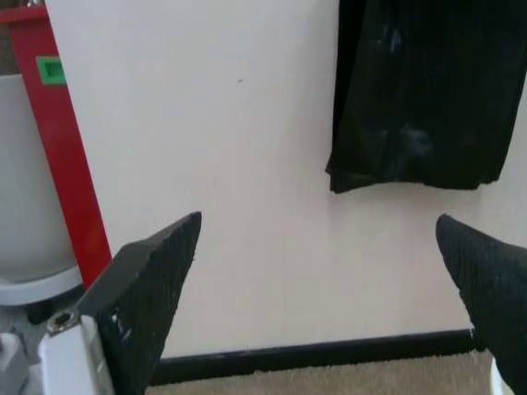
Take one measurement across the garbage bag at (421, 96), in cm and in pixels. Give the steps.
Actual size ~ 29.0 cm
Endpoints: (335, 96), (520, 96)
Size in the image = 520 - 335 = 185 px
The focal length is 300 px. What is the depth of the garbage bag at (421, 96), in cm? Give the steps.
Depth = focal length * actual size / size in the image = 300 * 29.0 / 185 = 47.0 cm
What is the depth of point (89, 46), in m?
0.45
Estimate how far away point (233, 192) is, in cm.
55.2
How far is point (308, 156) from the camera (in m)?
0.54
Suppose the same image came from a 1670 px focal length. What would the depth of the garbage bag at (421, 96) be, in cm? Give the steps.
Depth = focal length * actual size / size in the image = 1670 * 29.0 / 185 = 261.8 cm
